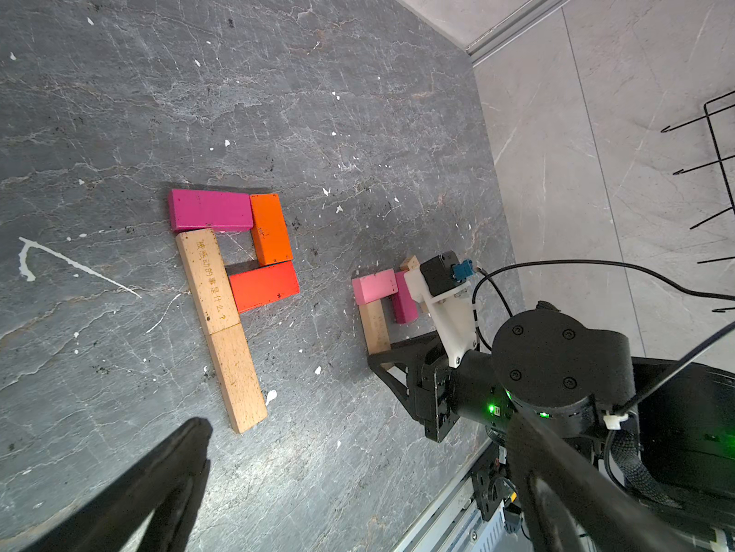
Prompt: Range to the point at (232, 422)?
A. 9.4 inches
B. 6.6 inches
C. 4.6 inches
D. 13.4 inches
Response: A.

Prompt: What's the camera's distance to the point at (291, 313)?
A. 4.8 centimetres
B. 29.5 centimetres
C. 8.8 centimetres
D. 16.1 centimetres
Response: B.

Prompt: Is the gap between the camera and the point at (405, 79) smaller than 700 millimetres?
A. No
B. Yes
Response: B.

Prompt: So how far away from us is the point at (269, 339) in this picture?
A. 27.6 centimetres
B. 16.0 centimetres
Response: A.

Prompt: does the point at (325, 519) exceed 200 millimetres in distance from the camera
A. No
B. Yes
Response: B.

